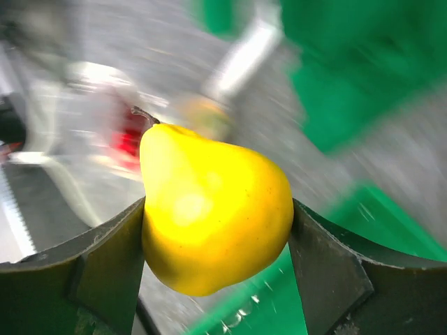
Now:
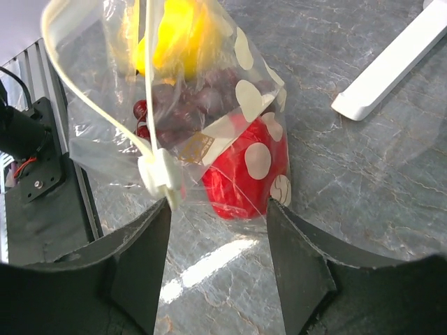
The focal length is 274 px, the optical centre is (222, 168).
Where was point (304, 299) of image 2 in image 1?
on the gripper
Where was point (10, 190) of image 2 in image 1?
[5, 167]
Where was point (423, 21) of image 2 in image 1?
[263, 38]
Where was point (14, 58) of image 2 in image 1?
out of view
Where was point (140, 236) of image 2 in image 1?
on the gripper
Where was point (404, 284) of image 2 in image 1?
on the gripper
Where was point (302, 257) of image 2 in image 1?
on the gripper
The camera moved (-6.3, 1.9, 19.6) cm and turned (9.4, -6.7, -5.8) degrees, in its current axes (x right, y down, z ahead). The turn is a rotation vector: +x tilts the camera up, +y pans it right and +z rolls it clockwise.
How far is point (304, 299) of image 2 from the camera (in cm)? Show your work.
Same point in image 1: it moves with the camera, so can't triangulate
Estimated depth ≈ 8.4 cm
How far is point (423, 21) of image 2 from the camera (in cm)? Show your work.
Same point in image 1: (263, 38)
Lens distortion: small
Corrected for the turn = (263, 38) rotated by (-9.4, 6.7, 5.8) degrees = (303, 93)
Disparity in x = 303 - 423 = -120 px
Pixels from centre = 303 - 222 = 81 px
Depth = (focal length · move right - pixels from centre · move ahead) / disparity = (274 · (-6.3) - 81 · 19.6) / (-120) = (-1726.2 - 1587.6) / (-120) = -3313.8 / (-120) = 27.6 cm
